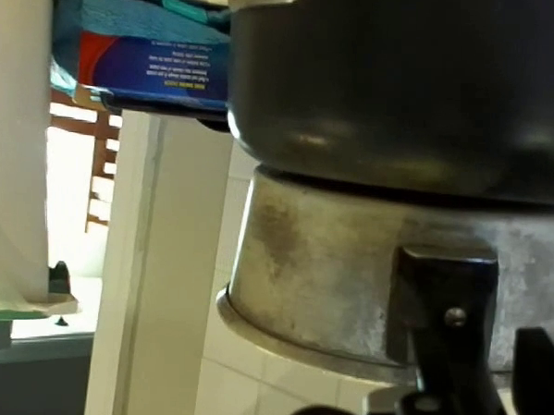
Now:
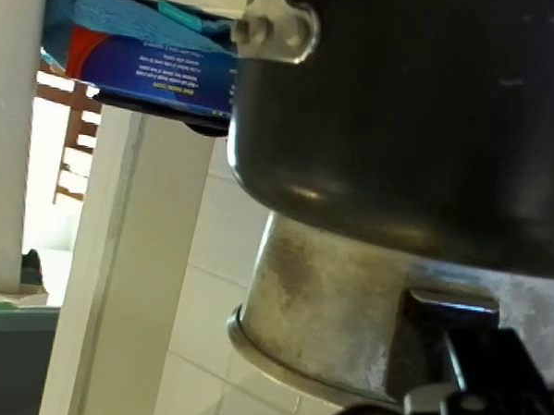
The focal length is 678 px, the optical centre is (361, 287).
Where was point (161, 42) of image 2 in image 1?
[169, 40]
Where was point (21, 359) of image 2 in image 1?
[65, 385]
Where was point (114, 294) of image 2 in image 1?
[146, 306]
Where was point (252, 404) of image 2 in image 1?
[290, 403]
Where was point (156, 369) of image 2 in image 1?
[193, 377]
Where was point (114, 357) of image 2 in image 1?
[150, 368]
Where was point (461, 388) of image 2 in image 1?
on the gripper
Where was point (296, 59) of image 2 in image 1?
out of view
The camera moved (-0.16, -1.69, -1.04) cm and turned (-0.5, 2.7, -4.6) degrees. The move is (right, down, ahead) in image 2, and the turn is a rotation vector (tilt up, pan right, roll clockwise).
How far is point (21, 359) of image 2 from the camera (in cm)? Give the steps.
Same point in image 1: (65, 385)
Lens distortion: small
With the camera's turn undone = (65, 385) rotated by (0.5, -2.7, 4.6) degrees = (20, 355)
Shift in y = 355 - 359 = -4 px, too small to triangulate
Depth by eye: about 367.6 cm
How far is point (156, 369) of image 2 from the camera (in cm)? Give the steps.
Same point in image 1: (193, 377)
Lens distortion: small
With the camera's turn undone = (193, 377) rotated by (0.5, -2.7, 4.6) degrees = (152, 357)
Shift in y = 357 - 369 = -12 px
Pixels from centre = 357 - 287 = 70 px
Depth = (focal length * move down - pixels from centre * move ahead) / shift = (678 * (-1.69) - 70 * (-1.04)) / (-12) = (-1145.82 - (-72.8)) / (-12) = -1073.02 / (-12) = 89.4 cm
